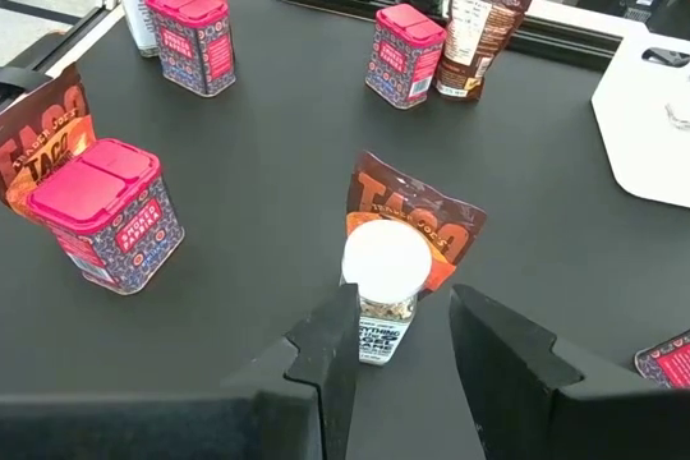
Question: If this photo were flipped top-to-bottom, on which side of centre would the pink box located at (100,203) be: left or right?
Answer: Left.

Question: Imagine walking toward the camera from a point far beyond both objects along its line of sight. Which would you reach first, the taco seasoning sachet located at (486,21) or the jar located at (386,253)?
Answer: The taco seasoning sachet.

